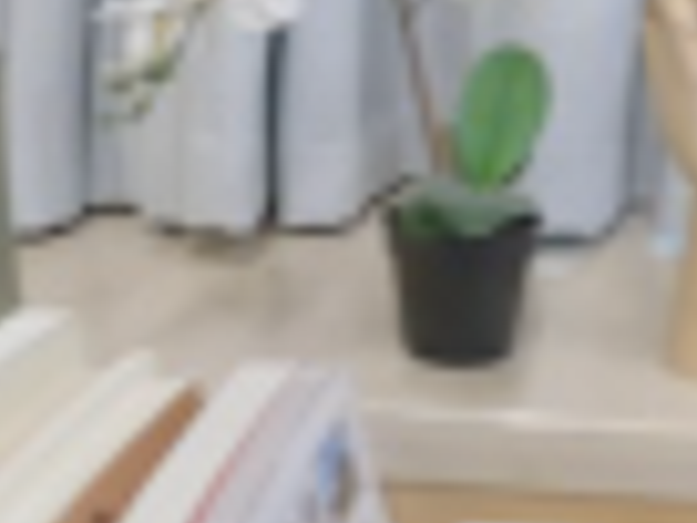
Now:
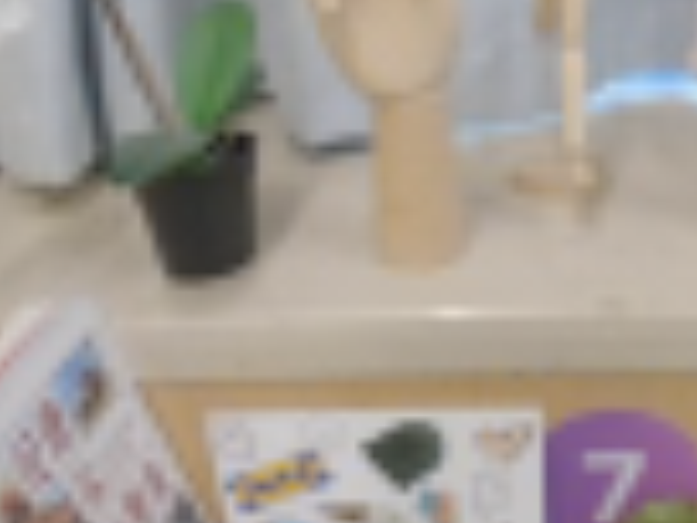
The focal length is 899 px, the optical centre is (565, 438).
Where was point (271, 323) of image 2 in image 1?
[564, 426]
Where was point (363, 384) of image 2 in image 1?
[660, 507]
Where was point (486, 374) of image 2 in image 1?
out of view
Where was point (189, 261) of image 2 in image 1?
[448, 342]
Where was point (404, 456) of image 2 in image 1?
out of view
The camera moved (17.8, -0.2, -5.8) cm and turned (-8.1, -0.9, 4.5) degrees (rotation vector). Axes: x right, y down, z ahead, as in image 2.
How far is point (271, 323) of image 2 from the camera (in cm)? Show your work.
Same point in image 1: (564, 426)
Lens distortion: too large to triangulate
Depth ≈ 50.0 cm
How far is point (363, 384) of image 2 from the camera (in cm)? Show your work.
Same point in image 1: (660, 507)
Lens distortion: small
Without the rotation = (660, 507) rotated by (8.1, 0.9, -4.5) degrees = (674, 372)
Shift in x = 674 − 363 = 311 px
Pixels from centre = 674 − 565 = 109 px
Depth = (focal length × move right − pixels from centre × move ahead) ÷ shift = (899 × 17.8 − 109 × (-5.8)) ÷ 311 = (16002.2 − (-632.2)) ÷ 311 = 16634.4 ÷ 311 = 53.5 cm
